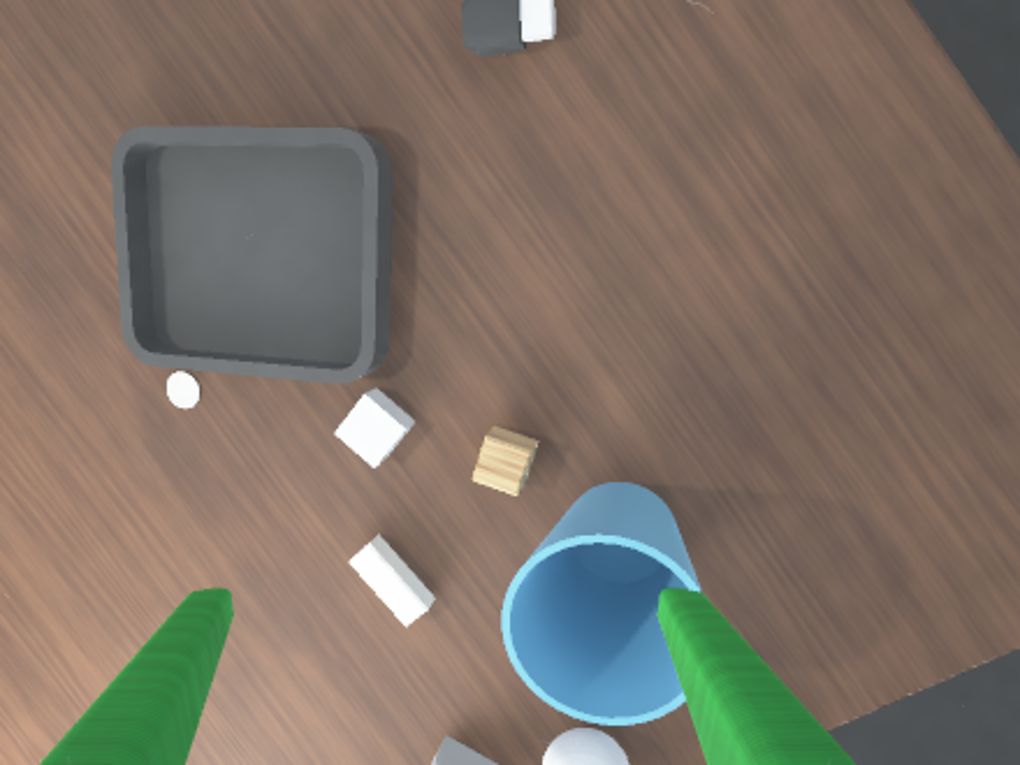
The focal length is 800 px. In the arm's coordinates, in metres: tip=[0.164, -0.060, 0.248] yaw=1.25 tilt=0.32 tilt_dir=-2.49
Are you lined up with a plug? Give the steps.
Plug: at (506, 24)
Going straight down, the gripper lands at: (597, 351)
Offset right in the picture ≈ -0.041 m
Offset up in the picture ≈ 0.137 m
Picture right, in the arm's axes = (cos(yaw), sin(yaw)) = (cos(1.25), sin(1.25)) = (0.315, 0.949)
Picture up, in the arm's axes = (-sin(yaw), cos(yaw)) = (-0.949, 0.315)
Move = offset right * picture right + offset up * picture up = -0.041 * (0.315, 0.949) + 0.137 * (-0.949, 0.315) = (-0.143, 0.004) m
Target = tip + move = (0.164, -0.060) + (-0.143, 0.004) = (0.021, -0.056) m
Length of the move = sqrt((-0.143)^2 + 0.004^2) = 0.143 m
Lined up (within 0.02 m)? 0.143 >= 0.02, so no
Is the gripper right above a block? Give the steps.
Block: at (506, 460)
Going straight down, the gripper lands at: (597, 351)
Offset right in the picture ≈ -0.038 m
Offset up in the picture ≈ -0.047 m
Picture right, in the arm's axes = (cos(yaw), sin(yaw)) = (cos(1.25), sin(1.25)) = (0.315, 0.949)
Picture up, in the arm's axes = (-sin(yaw), cos(yaw)) = (-0.949, 0.315)
Move = offset right * picture right + offset up * picture up = -0.038 * (0.315, 0.949) + (-0.047) * (-0.949, 0.315) = (0.033, -0.051) m
Target = tip + move = (0.164, -0.060) + (0.033, -0.051) = (0.197, -0.111) m
Length of the move = sqrt(0.033^2 + (-0.051)^2) = 0.061 m
Lined up (within 0.02 m)? 0.061 >= 0.02, so no
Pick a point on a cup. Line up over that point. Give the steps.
Cup: at (601, 608)
Going straight down, the gripper lands at: (597, 351)
Offset right in the picture ≈ 0.008 m
Offset up in the picture ≈ -0.114 m
Picture right, in the arm's axes = (cos(yaw), sin(yaw)) = (cos(1.25), sin(1.25)) = (0.315, 0.949)
Picture up, in the arm's axes = (-sin(yaw), cos(yaw)) = (-0.949, 0.315)
Move = offset right * picture right + offset up * picture up = 0.008 * (0.315, 0.949) + (-0.114) * (-0.949, 0.315) = (0.111, -0.028) m
Target = tip + move = (0.164, -0.060) + (0.111, -0.028) = (0.275, -0.088) m
Length of the move = sqrt(0.111^2 + (-0.028)^2) = 0.114 m
Lined up before the move (within 0.02 m)? 0.114 >= 0.02, so no
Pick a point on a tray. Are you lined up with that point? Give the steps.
Tray: at (253, 249)
Going straight down, the gripper lands at: (597, 351)
Offset right in the picture ≈ -0.171 m
Offset up in the picture ≈ 0.048 m
Picture right, in the arm's axes = (cos(yaw), sin(yaw)) = (cos(1.25), sin(1.25)) = (0.315, 0.949)
Picture up, in the arm's axes = (-sin(yaw), cos(yaw)) = (-0.949, 0.315)
Move = offset right * picture right + offset up * picture up = -0.171 * (0.315, 0.949) + 0.048 * (-0.949, 0.315) = (-0.099, -0.147) m
Target = tip + move = (0.164, -0.060) + (-0.099, -0.147) = (0.065, -0.207) m
Length of the move = sqrt((-0.099)^2 + (-0.147)^2) = 0.177 m
Lined up (within 0.02 m)? 0.177 >= 0.02, so no
